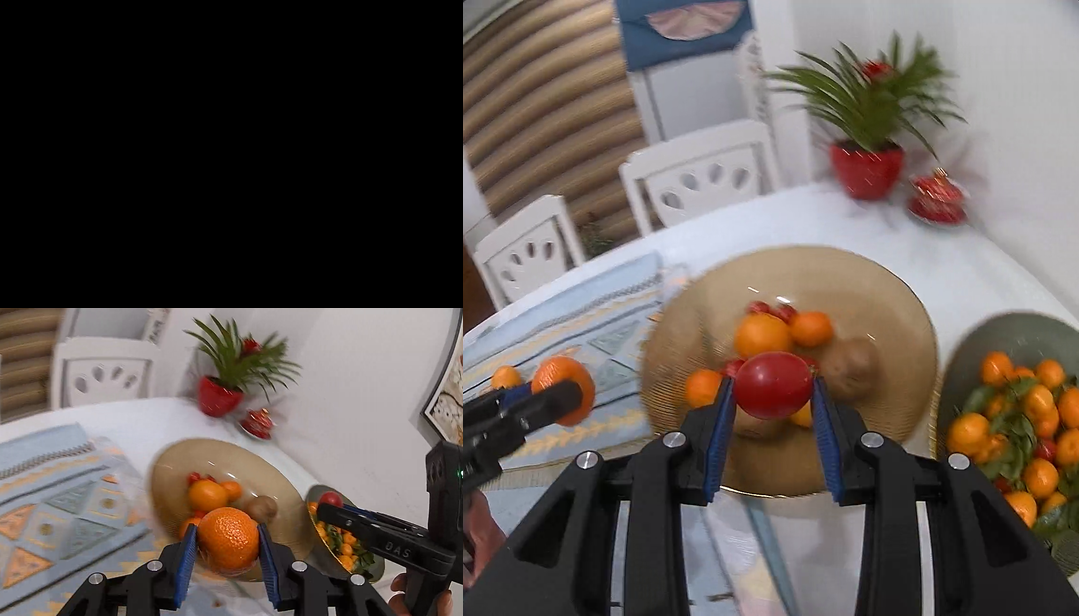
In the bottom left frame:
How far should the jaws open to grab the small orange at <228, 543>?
Roughly 3.4cm
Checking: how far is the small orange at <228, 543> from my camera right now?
Roughly 9.8cm
